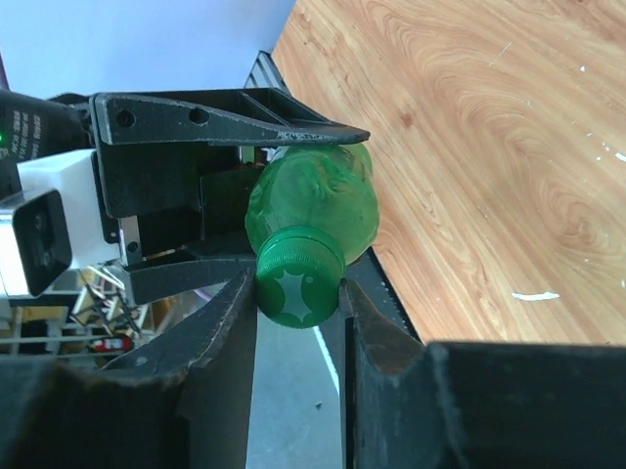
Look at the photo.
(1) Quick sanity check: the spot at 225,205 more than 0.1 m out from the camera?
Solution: Yes.
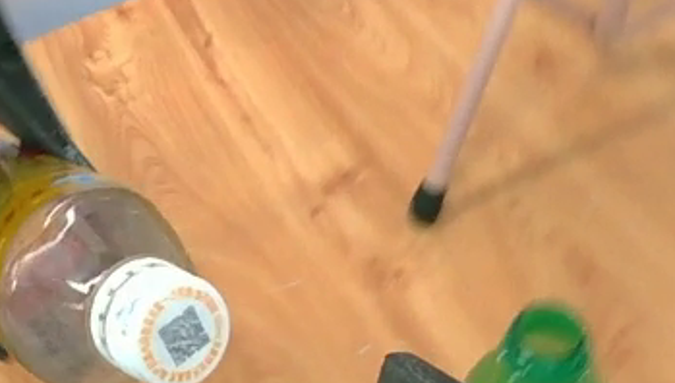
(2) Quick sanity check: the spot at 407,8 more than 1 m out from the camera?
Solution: No.
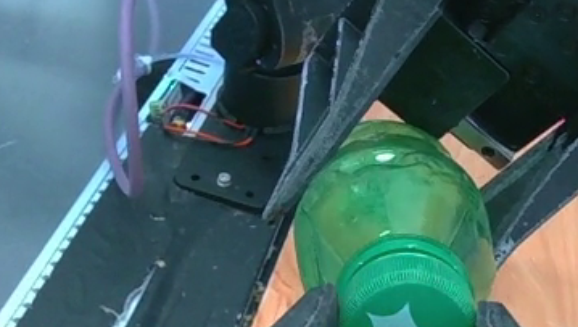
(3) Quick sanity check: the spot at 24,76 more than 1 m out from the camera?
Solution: No.
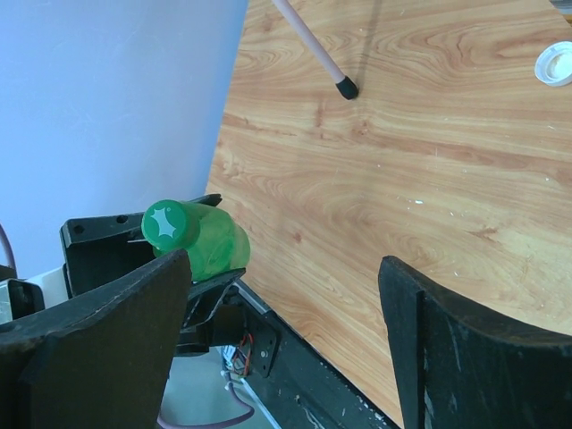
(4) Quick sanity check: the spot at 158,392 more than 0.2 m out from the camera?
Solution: No.
